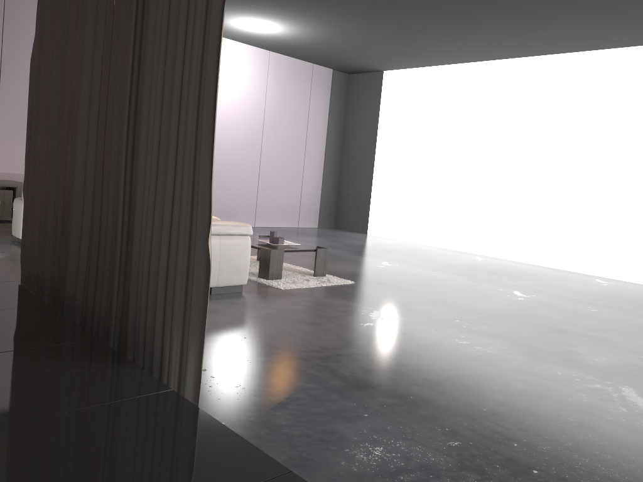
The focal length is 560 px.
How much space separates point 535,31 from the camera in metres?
6.90

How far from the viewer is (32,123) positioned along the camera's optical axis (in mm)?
2979

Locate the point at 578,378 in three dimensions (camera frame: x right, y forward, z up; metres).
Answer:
(1.37, 2.97, -0.88)

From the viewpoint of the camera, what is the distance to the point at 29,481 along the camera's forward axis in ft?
3.49

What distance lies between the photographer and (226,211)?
9150 millimetres

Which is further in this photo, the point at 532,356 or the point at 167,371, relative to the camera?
the point at 532,356

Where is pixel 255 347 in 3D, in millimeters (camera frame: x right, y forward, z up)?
(-351, 2979, -717)

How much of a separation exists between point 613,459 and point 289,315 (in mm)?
2116

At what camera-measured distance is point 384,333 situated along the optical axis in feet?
11.5

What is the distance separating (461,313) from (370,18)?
13.9ft

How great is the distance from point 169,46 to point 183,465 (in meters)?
1.36

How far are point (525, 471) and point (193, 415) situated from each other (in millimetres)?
1193

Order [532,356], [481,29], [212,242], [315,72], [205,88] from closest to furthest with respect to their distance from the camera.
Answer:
[205,88] → [532,356] → [212,242] → [481,29] → [315,72]

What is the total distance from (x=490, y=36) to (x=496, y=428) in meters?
6.15

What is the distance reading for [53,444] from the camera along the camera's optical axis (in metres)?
1.21

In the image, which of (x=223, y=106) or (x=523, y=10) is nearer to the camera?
(x=523, y=10)

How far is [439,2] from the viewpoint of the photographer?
617cm

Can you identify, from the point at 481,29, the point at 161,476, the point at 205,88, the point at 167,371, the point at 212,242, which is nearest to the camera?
the point at 161,476

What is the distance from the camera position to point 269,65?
371 inches

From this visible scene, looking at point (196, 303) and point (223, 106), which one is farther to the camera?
point (223, 106)

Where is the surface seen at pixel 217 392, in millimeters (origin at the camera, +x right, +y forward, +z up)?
(-435, 2326, -749)

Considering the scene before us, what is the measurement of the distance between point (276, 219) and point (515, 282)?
15.8 feet

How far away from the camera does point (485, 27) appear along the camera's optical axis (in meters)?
6.94
